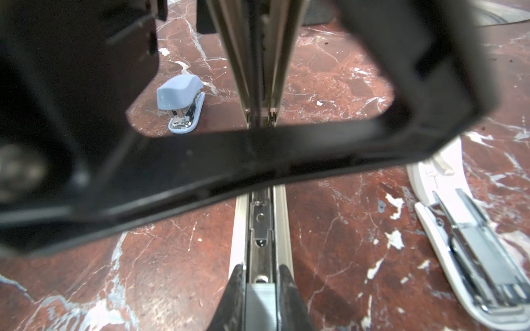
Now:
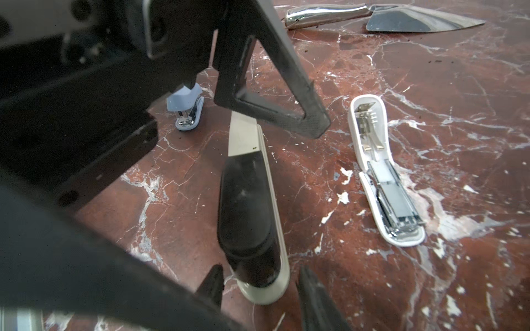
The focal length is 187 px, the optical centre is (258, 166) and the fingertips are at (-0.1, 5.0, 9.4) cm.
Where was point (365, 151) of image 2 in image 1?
[429, 176]
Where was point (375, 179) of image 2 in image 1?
[448, 219]
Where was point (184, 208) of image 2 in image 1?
[173, 243]
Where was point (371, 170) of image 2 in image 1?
[441, 204]
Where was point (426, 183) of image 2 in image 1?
[512, 224]
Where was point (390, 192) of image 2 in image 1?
[474, 242]
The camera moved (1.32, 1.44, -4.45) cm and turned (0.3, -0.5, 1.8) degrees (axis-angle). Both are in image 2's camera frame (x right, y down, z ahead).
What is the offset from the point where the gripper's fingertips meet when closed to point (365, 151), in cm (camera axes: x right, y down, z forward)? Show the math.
In image 1: (429, 176)
Lens distortion: small
Without the rotation = (429, 176) rotated by (-0.3, 0.5, -1.8) degrees = (432, 172)
Parallax in x = 432 − 365 = 67 px
Pixels from centre = 432 − 258 = 174 px
Depth = (focal length × move right − pixels from centre × move ahead) / parallax = (187 × 1.32 − 174 × (-4.45)) / 67 = (246.84 − (-774.3)) / 67 = 1021.14 / 67 = 15.2 cm
Right of the camera = (x − centre x) × depth / focal length = (365 − 258) × 15.2 / 187 = 8.7 cm
Down from the camera = (y − centre y) × depth / focal length = (151 − 166) × 15.2 / 187 = -1.2 cm
From the fingertips = (right, down, depth) − fingertips = (8.7, -1.2, 15.2) − (-0.1, 5.0, 9.4) = (8.8, -6.2, 5.8) cm
Between the fingers? no
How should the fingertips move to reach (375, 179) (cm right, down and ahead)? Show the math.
In image 1: (448, 219)
Lens distortion: small
Without the rotation = (448, 219) rotated by (-0.3, 0.5, -1.8) degrees = (453, 214)
Parallax in x = 453 − 375 = 78 px
Pixels from centre = 453 − 258 = 195 px
Depth = (focal length × move right − pixels from centre × move ahead) / parallax = (187 × 1.32 − 195 × (-4.45)) / 78 = (246.84 − (-867.75)) / 78 = 1114.59 / 78 = 14.3 cm
Right of the camera = (x − centre x) × depth / focal length = (375 − 258) × 14.3 / 187 = 8.9 cm
Down from the camera = (y − centre y) × depth / focal length = (179 − 166) × 14.3 / 187 = 1.0 cm
From the fingertips = (right, down, depth) − fingertips = (8.9, 1.0, 14.3) − (-0.1, 5.0, 9.4) = (9.0, -4.0, 4.9) cm
Between the fingers? no
